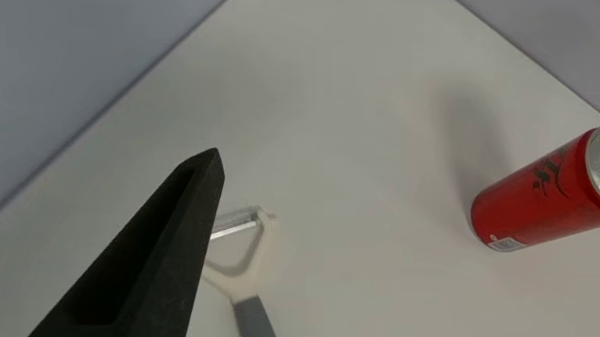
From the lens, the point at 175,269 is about 9.5 centimeters away.
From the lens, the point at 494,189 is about 37.1 centimeters away.
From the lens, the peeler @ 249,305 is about 34.4 centimeters away.
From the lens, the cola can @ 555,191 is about 28.9 centimeters away.
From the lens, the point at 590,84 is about 44.2 centimeters away.
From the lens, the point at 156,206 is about 10.3 centimeters away.
